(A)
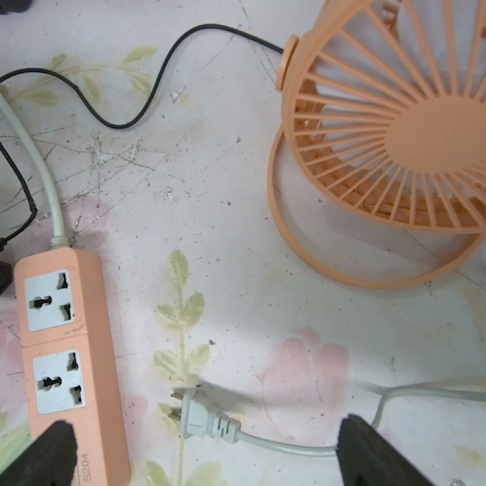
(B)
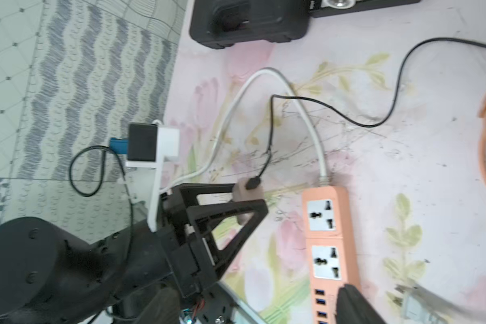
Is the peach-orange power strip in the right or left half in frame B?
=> right
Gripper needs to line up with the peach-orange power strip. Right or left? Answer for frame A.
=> left
